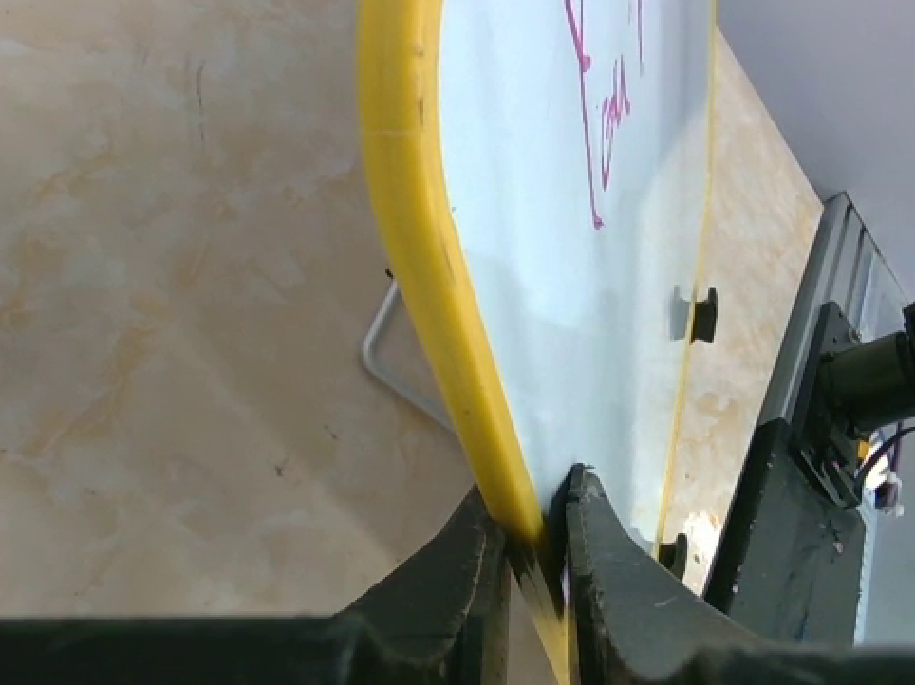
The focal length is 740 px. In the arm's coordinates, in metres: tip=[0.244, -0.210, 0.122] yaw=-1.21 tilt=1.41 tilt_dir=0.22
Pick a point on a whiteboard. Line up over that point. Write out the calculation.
Whiteboard: pixel (574, 50)
Going straight down, the gripper lands at: (288, 589)
Error right in the image ≈ -0.038 m (measured parallel to the ground, though from here the point appears right of the landing spot)
Error up in the image ≈ 0.051 m
Image right, in the arm's axes = (cos(yaw), sin(yaw)) = (cos(-1.21), sin(-1.21)) = (0.353, -0.936)
Image up, in the arm's axes = (-sin(yaw), cos(yaw)) = (0.936, 0.353)
Move = error right · image right + error up · image up = -0.038 · (0.353, -0.936) + 0.051 · (0.936, 0.353) = (0.034, 0.054) m
New position = tip + move = (0.244, -0.210) + (0.034, 0.054) = (0.278, -0.156) m
Distance to move = √(0.034² + 0.054²) = 0.064 m
Already lined up (within 0.02 m)? 0.064 ≥ 0.02, so no
